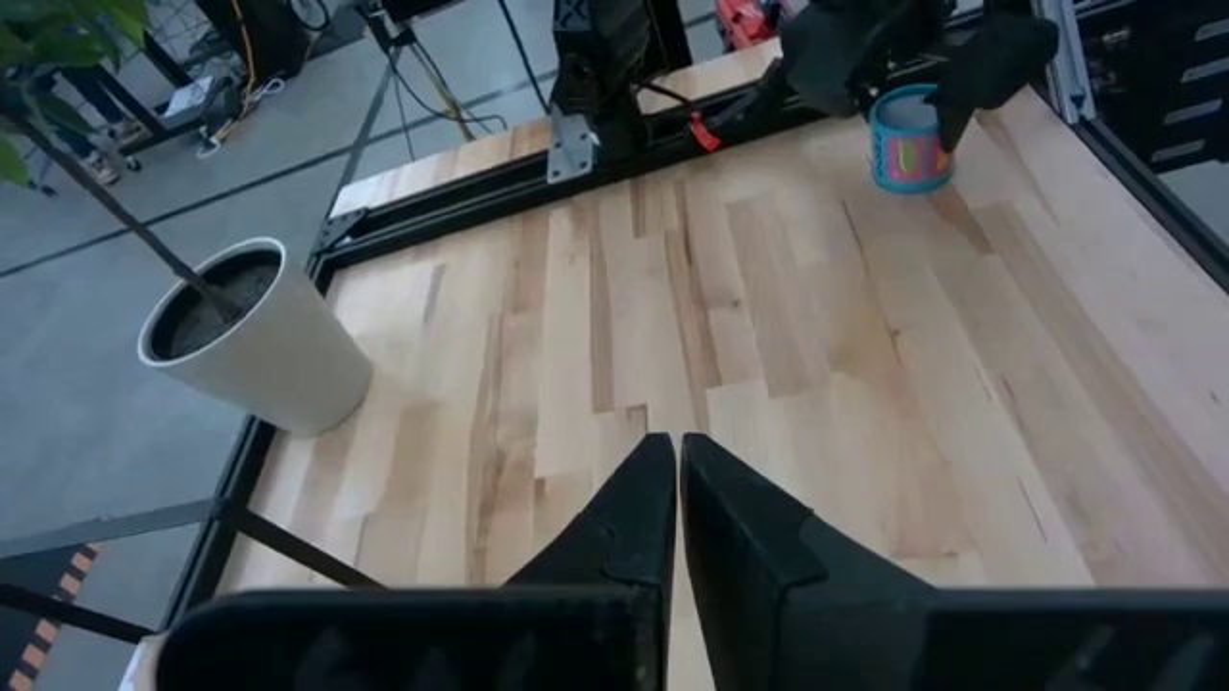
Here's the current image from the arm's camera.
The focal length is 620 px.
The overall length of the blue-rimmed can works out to 8.3 cm.
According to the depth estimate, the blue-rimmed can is 48.4 cm from the camera.
